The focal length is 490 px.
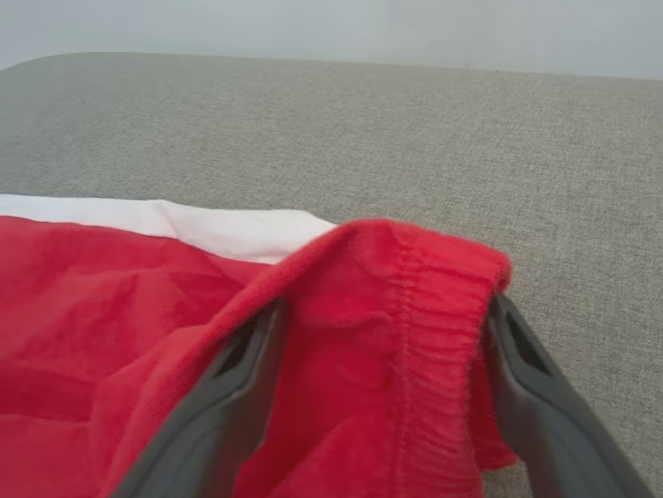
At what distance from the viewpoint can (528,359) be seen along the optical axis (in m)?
0.09

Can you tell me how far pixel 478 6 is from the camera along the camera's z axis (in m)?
0.44

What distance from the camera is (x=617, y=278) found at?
165mm

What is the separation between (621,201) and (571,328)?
7.3cm

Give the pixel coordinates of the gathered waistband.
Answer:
[439, 320]

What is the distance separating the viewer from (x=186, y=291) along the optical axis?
182 mm

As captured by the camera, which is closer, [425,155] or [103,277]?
[103,277]

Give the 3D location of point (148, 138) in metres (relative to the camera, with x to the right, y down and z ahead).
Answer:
(-0.106, -0.064, 0.312)

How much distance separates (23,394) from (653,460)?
20.4cm

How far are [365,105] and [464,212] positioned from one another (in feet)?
0.40

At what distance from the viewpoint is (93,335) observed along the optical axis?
0.18 metres

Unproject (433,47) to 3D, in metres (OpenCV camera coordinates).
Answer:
(0.101, -0.196, 0.487)

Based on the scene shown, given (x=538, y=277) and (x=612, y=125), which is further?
(x=612, y=125)

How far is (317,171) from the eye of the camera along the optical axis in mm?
250

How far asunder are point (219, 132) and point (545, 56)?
31.2 cm

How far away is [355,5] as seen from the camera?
0.50 m

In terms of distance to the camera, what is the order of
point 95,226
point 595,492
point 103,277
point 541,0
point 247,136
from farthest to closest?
point 541,0, point 247,136, point 95,226, point 103,277, point 595,492

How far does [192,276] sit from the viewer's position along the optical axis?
0.19 m
